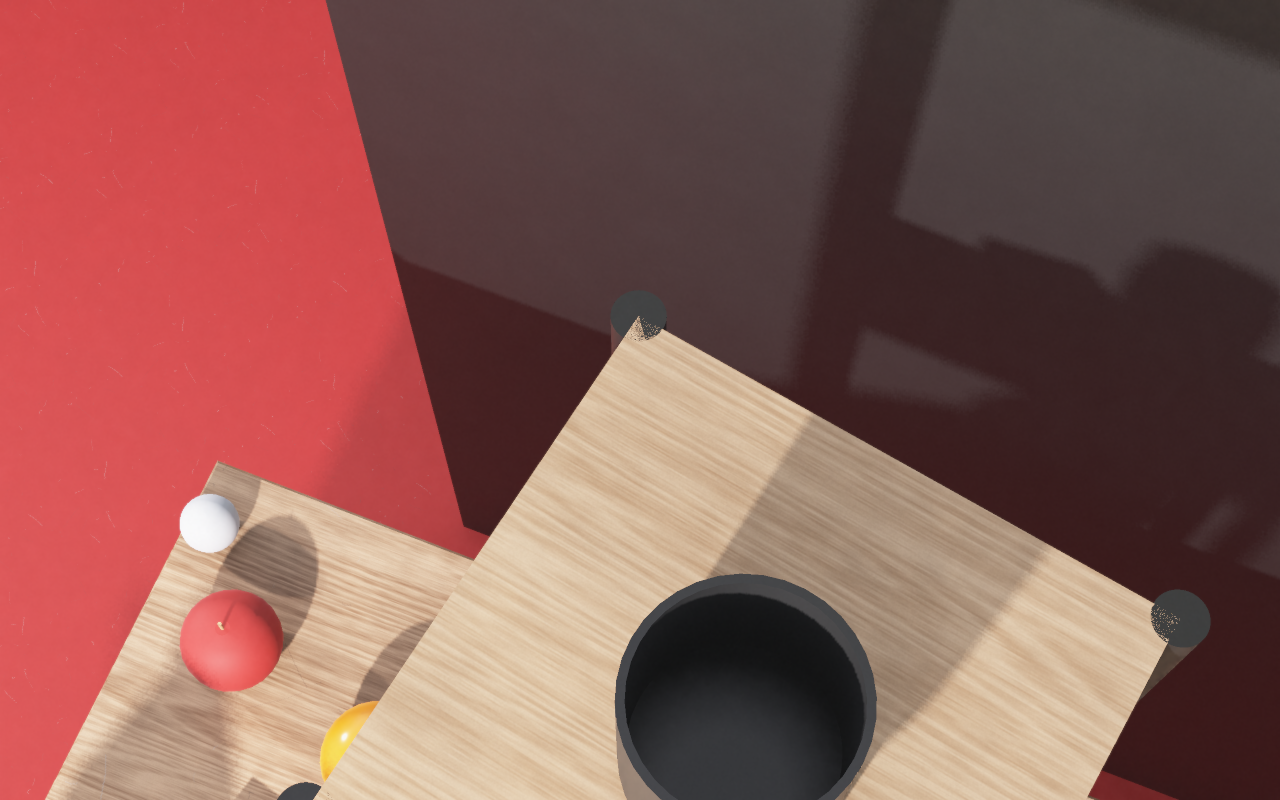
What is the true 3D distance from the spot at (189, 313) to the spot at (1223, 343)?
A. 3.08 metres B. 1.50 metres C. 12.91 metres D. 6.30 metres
B. 1.50 metres
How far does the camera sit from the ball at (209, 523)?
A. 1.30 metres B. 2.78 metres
A. 1.30 metres
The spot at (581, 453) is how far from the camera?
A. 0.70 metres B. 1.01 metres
A. 0.70 metres
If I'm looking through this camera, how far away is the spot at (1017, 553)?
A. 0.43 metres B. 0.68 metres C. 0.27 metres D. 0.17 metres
B. 0.68 metres
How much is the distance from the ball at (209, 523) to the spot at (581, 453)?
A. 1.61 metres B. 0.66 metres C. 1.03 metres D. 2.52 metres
B. 0.66 metres
